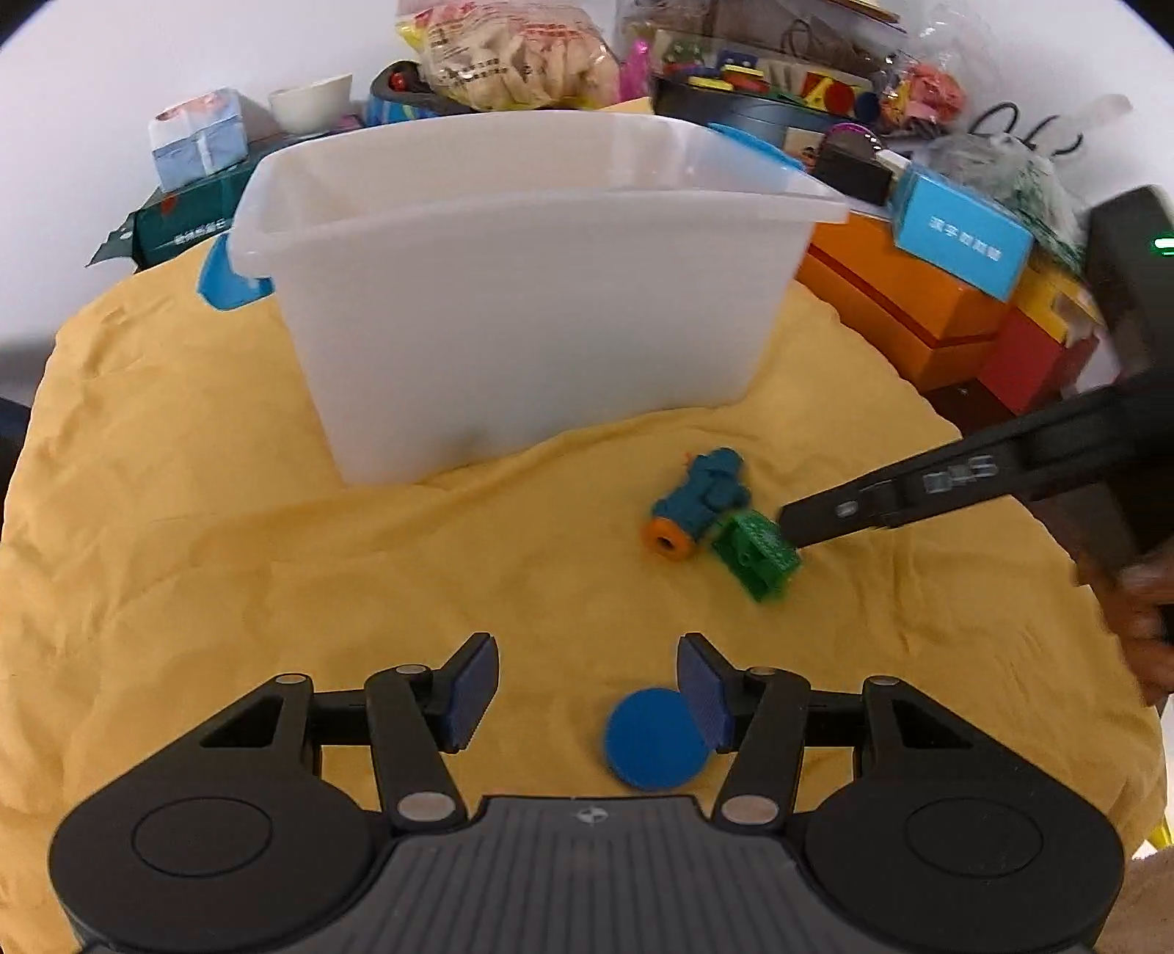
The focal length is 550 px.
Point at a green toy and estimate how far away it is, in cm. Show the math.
Position in the image: (756, 553)
Edge pixels: (726, 516), (786, 588)
Size in the image = sqrt((786 - 726)^2 + (588 - 516)^2) = 94 px
Actual size: about 4.1 cm
Distance = focal length * actual size / size in the image = 550 * 4.1 / 94 = 24.0 cm
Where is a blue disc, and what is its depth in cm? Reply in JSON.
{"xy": [652, 738], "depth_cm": 18.6}
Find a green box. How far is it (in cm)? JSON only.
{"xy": [183, 227], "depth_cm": 37.0}
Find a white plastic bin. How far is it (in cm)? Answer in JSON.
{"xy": [513, 315], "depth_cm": 20.2}
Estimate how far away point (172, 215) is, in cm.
35.3
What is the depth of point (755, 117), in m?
0.474
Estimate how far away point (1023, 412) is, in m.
0.376
